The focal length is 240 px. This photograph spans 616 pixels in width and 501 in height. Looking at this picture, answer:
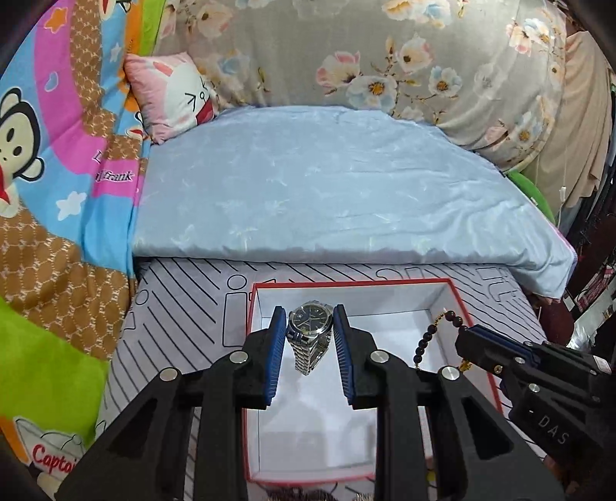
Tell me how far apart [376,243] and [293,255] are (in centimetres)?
11.8

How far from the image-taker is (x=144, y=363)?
0.660ft

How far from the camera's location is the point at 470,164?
73.4cm

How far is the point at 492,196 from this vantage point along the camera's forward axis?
1.778ft

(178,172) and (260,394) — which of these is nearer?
(260,394)

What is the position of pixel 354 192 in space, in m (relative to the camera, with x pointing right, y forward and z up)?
(0.086, 0.428, 0.109)

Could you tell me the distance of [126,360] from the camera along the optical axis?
19.7 centimetres

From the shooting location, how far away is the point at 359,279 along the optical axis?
1.057 feet

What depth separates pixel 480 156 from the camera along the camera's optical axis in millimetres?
865

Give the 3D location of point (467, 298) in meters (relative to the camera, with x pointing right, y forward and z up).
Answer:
(0.248, 0.304, -0.075)

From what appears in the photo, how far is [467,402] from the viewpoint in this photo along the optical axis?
0.050 metres

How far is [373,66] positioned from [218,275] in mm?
960

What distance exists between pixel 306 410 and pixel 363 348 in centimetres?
16.4

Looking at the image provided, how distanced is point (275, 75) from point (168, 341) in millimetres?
966

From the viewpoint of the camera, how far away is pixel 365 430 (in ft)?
0.590

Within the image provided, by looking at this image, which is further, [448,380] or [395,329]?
[395,329]

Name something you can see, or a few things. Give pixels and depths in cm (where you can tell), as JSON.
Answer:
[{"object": "bead bracelet", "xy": [426, 337]}, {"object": "folded light blue quilt", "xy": [327, 185], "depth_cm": 43.8}, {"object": "silver watch", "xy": [310, 332], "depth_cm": 11.7}, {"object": "pink cartoon pillow", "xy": [173, 96], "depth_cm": 55.2}, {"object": "monkey-print blanket", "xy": [58, 174]}]

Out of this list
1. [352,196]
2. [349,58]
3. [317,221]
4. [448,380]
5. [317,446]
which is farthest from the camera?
[349,58]
